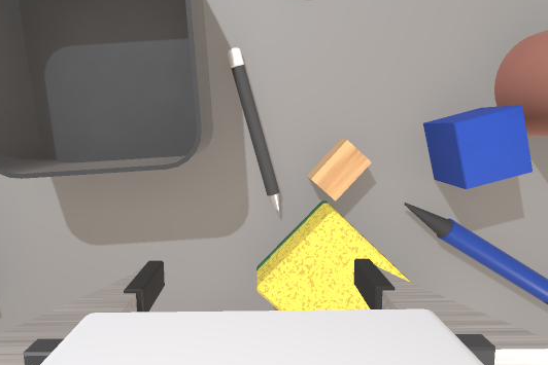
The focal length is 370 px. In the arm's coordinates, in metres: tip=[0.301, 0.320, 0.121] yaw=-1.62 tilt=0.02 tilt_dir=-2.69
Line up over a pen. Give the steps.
Pen: pixel (253, 125)
Going straight down, the gripper lands at: (256, 207)
Offset right in the picture ≈ -0.002 m
Offset up in the picture ≈ 0.056 m
Picture right, in the arm's axes = (cos(yaw), sin(yaw)) = (cos(-1.62), sin(-1.62)) = (-0.049, -0.999)
Picture up, in the arm's axes = (-sin(yaw), cos(yaw)) = (0.999, -0.049)
Move = offset right × picture right + offset up × picture up = -0.002 × (-0.049, -0.999) + 0.056 × (0.999, -0.049) = (0.056, -0.001) m
Goal = tip + move = (0.301, 0.320) + (0.056, -0.001) = (0.357, 0.319) m
Distance to move = √(0.056² + (-0.001)²) = 0.056 m
Already lined up (within 0.02 m)? 0.056 ≥ 0.02, so no
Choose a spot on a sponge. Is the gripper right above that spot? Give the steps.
Sponge: pixel (318, 264)
Going straight down, the gripper lands at: (256, 207)
Offset right in the picture ≈ 0.036 m
Offset up in the picture ≈ -0.028 m
Picture right, in the arm's axes = (cos(yaw), sin(yaw)) = (cos(-1.62), sin(-1.62)) = (-0.049, -0.999)
Picture up, in the arm's axes = (-sin(yaw), cos(yaw)) = (0.999, -0.049)
Move = offset right × picture right + offset up × picture up = 0.036 × (-0.049, -0.999) + (-0.028) × (0.999, -0.049) = (-0.030, -0.035) m
Goal = tip + move = (0.301, 0.320) + (-0.030, -0.035) = (0.271, 0.285) m
Distance to move = √((-0.030)² + (-0.035)²) = 0.046 m
Lined up (within 0.02 m)? 0.046 ≥ 0.02, so no
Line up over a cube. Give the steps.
Cube: pixel (479, 146)
Going straight down, the gripper lands at: (256, 207)
Offset right in the picture ≈ 0.127 m
Offset up in the picture ≈ 0.043 m
Picture right, in the arm's axes = (cos(yaw), sin(yaw)) = (cos(-1.62), sin(-1.62)) = (-0.049, -0.999)
Picture up, in the arm's axes = (-sin(yaw), cos(yaw)) = (0.999, -0.049)
Move = offset right × picture right + offset up × picture up = 0.127 × (-0.049, -0.999) + 0.043 × (0.999, -0.049) = (0.037, -0.129) m
Goal = tip + move = (0.301, 0.320) + (0.037, -0.129) = (0.338, 0.191) m
Distance to move = √(0.037² + (-0.129)²) = 0.134 m
Already lined up (within 0.02 m)? 0.134 ≥ 0.02, so no
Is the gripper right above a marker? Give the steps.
Marker: pixel (485, 253)
Going straight down, the gripper lands at: (256, 207)
Offset right in the picture ≈ 0.152 m
Offset up in the picture ≈ -0.030 m
Picture right, in the arm's axes = (cos(yaw), sin(yaw)) = (cos(-1.62), sin(-1.62)) = (-0.049, -0.999)
Picture up, in the arm's axes = (-sin(yaw), cos(yaw)) = (0.999, -0.049)
Move = offset right × picture right + offset up × picture up = 0.152 × (-0.049, -0.999) + (-0.030) × (0.999, -0.049) = (-0.037, -0.150) m
Goal = tip + move = (0.301, 0.320) + (-0.037, -0.150) = (0.264, 0.170) m
Distance to move = √((-0.037)² + (-0.150)²) = 0.154 m
Lined up (within 0.02 m)? 0.154 ≥ 0.02, so no
